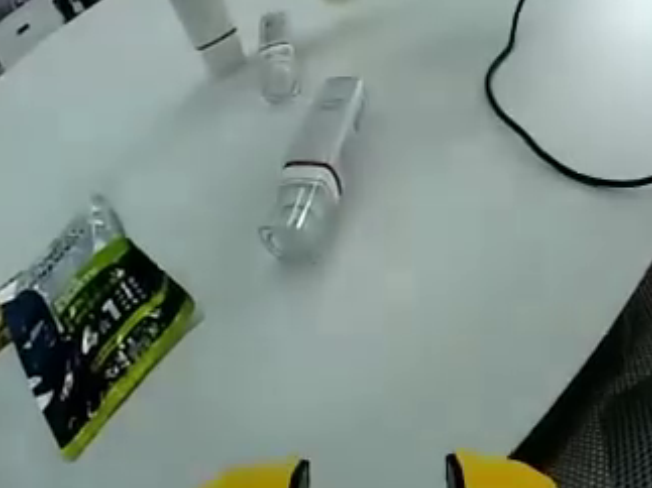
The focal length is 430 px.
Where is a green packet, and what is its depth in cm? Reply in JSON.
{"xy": [97, 313], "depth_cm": 20.5}
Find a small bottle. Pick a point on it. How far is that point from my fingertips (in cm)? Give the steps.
Where the fingertips would meet: at (362, 428), depth ≈ 12.4 cm
Small bottle: at (295, 232), depth ≈ 19.1 cm
Forward = object depth - fingertip depth = 19.1 - 12.4 = 6.7 cm
Right of the fingertips ≈ -3.2 cm
Down from the fingertips ≈ -6.5 cm
Distance = √(forward² + right² + down²) = √(6.7² + (-3.2)² + (-6.5)²) = 9.9 cm
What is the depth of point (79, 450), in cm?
16.5
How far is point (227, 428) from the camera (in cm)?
16.6
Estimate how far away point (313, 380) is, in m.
0.173
